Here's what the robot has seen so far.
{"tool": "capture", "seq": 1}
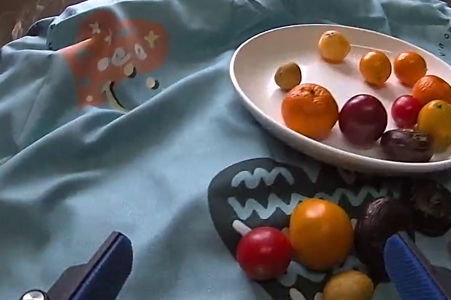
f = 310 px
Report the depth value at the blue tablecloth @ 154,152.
~23.8 centimetres.
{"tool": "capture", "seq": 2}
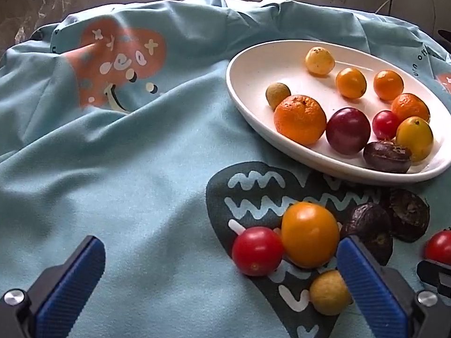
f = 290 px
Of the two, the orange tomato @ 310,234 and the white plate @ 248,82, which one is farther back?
The white plate.
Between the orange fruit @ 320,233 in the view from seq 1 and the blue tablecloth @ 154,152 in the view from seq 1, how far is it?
~14.5 centimetres.
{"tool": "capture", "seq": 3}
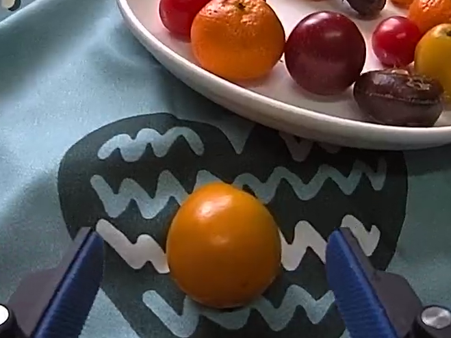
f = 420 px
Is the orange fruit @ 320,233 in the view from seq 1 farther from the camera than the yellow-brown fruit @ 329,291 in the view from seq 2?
Yes.
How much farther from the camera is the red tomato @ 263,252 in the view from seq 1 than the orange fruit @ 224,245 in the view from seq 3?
3.5 centimetres.
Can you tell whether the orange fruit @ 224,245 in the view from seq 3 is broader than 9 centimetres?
No.
